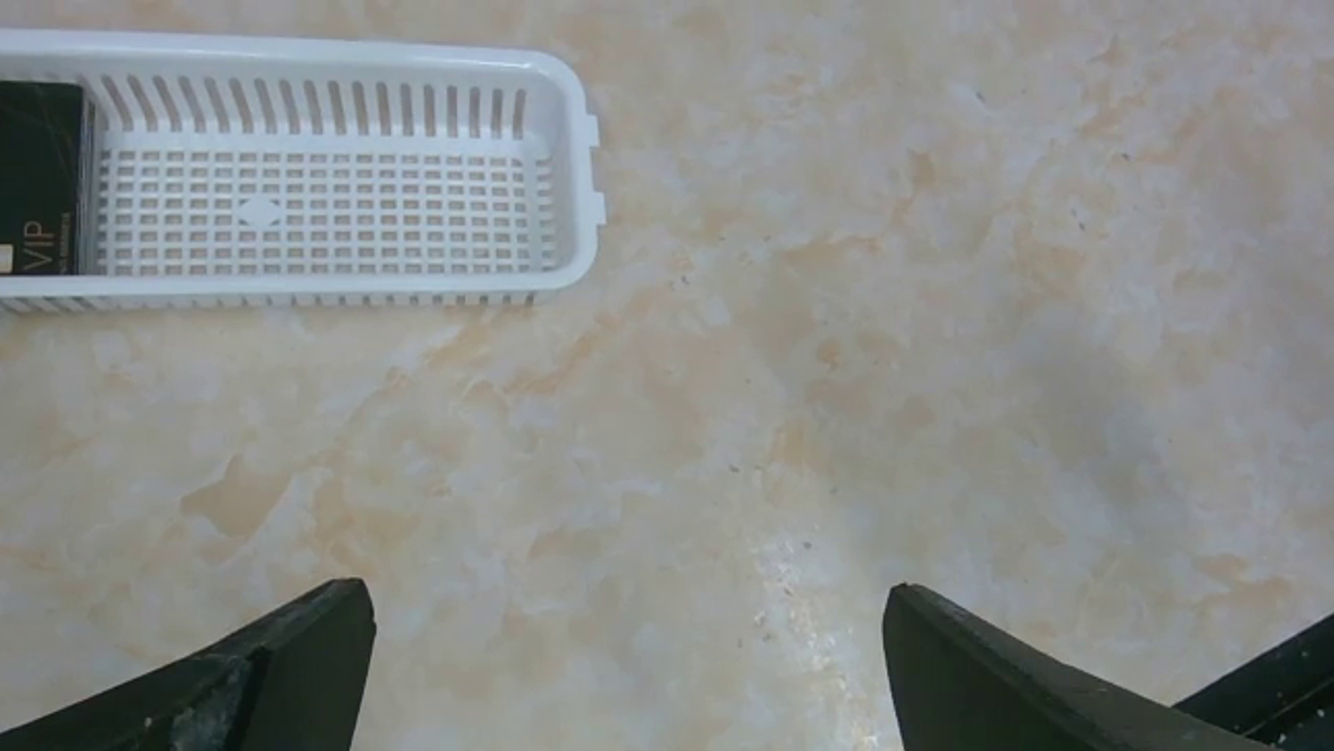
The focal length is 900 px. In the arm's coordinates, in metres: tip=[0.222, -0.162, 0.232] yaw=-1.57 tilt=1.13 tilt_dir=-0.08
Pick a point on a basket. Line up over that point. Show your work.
Basket: at (334, 172)
Where the gripper would land: (533, 675)
Gap right in the image ≈ -0.091 m
Gap up in the image ≈ 0.210 m
Image right, in the arm's axes = (cos(yaw), sin(yaw)) = (cos(-1.57), sin(-1.57)) = (0.001, -1.000)
Image up, in the arm's axes = (-sin(yaw), cos(yaw)) = (1.000, 0.001)
Move = gap right × image right + gap up × image up = -0.091 × (0.001, -1.000) + 0.210 × (1.000, 0.001) = (0.210, 0.091) m
Target = tip + move = (0.222, -0.162) + (0.210, 0.091) = (0.432, -0.071) m
Distance to move = √(0.210² + 0.091²) = 0.229 m
Lined up before the move (within 0.02 m)? 0.229 ≥ 0.02, so no
